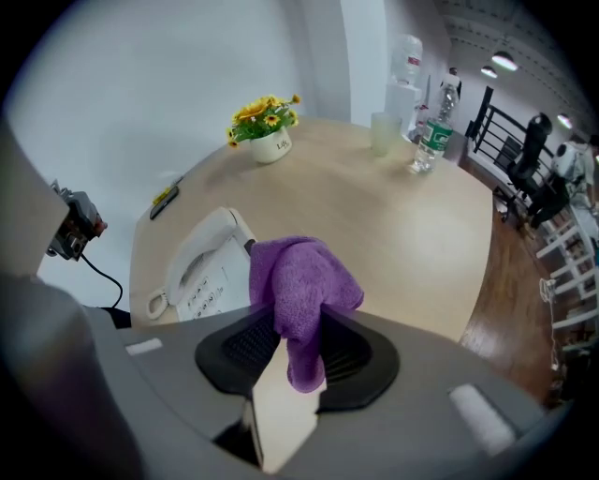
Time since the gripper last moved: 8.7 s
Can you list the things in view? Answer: I can see a purple cloth, a white telephone, a potted plant with yellow flowers, a plastic bottle, a cup, a table and some chairs.
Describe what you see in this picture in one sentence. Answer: My gripper is holding something purple and soft above a light wooden table in an office-like room with a dark wood floor.
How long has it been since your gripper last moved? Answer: 8.7 seconds
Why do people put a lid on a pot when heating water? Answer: A lid keeps the heat in, so the water boils sooner.
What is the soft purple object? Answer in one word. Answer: Cloth
Give the depth of the cloth at (298, 290) relative to the camera. Use a full sentence. Answer: The camera sees the cloth at (298, 290) at a depth of 3.4 inches.
Say how far the cloth at (298, 290) is from the phone at (208, 267). Use a full sentence. Answer: The estimated distance from the phone at (208, 267) to the cloth at (298, 290) is 6.7 inches.
Estimate depth: the phone at (208, 267). Use a full sentence. Answer: The depth of the phone at (208, 267) is 7.4 inches.
